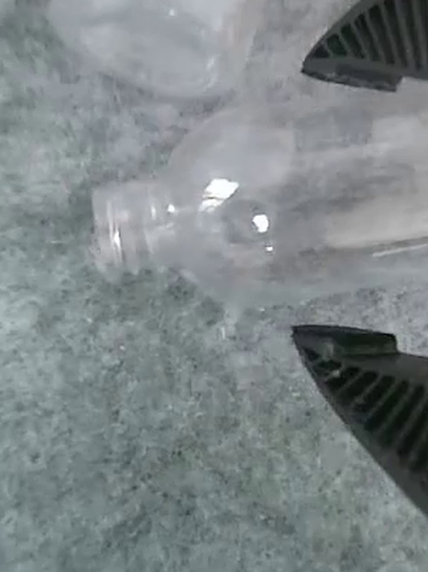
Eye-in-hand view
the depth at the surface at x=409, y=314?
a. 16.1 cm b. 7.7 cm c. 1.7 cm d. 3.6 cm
a. 16.1 cm
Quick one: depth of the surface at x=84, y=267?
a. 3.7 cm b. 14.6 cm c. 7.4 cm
b. 14.6 cm
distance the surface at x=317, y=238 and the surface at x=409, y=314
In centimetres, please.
3.2 cm
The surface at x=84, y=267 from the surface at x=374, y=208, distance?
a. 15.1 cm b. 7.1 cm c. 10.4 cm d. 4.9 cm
b. 7.1 cm
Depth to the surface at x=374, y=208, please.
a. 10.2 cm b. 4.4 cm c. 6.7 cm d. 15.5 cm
d. 15.5 cm
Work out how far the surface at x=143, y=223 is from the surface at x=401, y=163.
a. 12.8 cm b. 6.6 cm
b. 6.6 cm
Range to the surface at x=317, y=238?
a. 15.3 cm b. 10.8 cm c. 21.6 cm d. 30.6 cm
a. 15.3 cm
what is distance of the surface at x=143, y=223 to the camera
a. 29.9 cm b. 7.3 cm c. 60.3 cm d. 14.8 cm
d. 14.8 cm
